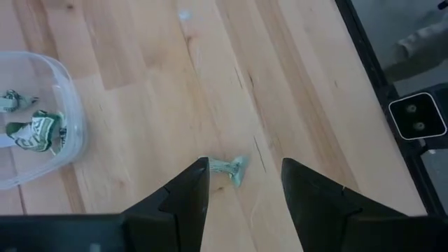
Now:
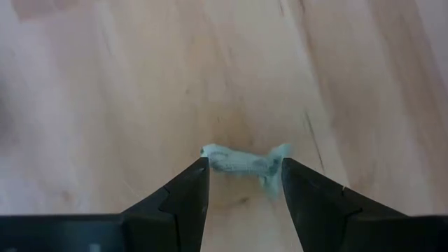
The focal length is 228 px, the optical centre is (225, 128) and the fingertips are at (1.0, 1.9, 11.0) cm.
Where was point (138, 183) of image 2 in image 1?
[161, 177]
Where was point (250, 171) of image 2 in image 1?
[224, 170]
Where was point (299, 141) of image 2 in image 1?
[250, 154]
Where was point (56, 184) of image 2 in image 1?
[117, 177]
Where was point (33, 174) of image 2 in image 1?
[104, 171]
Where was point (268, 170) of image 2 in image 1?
[233, 169]
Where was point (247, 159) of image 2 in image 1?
[222, 163]
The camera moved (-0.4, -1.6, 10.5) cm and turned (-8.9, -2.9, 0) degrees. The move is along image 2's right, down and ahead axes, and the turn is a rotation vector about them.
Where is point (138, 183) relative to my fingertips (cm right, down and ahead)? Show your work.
In image 1: (161, 177)
Lens distortion: small
Without the rotation = (161, 177) rotated by (8.9, 2.9, 0) degrees = (174, 140)
Disparity in y = 140 - 183 = -43 px
Pixels from centre = 140 - 128 = 12 px
Depth = (focal length · move down - pixels from centre · move ahead) / disparity = (228 · (-1.6) - 12 · 10.5) / (-43) = (-364.8 - 126) / (-43) = -490.8 / (-43) = 11.4 cm
Right of the camera = (x - centre x) · depth / focal length = (138 - 225) · 11.4 / 228 = -4.4 cm
Down from the camera = (y - centre y) · depth / focal length = (183 - 128) · 11.4 / 228 = 2.8 cm
Offset = (right, down, depth) - fingertips = (-4.4, 2.8, 11.4) - (1.0, 1.9, 11.0) = (-5.4, 0.9, 0.4) cm
Is that point where the fingertips would close? no
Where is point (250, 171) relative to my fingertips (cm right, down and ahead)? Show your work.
In image 1: (224, 170)
Lens distortion: small
Without the rotation = (224, 170) rotated by (8.9, 2.9, 0) degrees = (235, 134)
Disparity in y = 134 - 171 = -37 px
Pixels from centre = 134 - 128 = 6 px
Depth = (focal length · move down - pixels from centre · move ahead) / disparity = (228 · (-1.6) - 6 · 10.5) / (-37) = (-364.8 - 63) / (-37) = -427.8 / (-37) = 11.6 cm
Right of the camera = (x - centre x) · depth / focal length = (250 - 225) · 11.6 / 228 = 1.3 cm
Down from the camera = (y - centre y) · depth / focal length = (171 - 128) · 11.6 / 228 = 2.2 cm
Offset = (right, down, depth) - fingertips = (1.3, 2.2, 11.6) - (1.0, 1.9, 11.0) = (0.3, 0.3, 0.6) cm
Is that point where the fingertips would close? yes
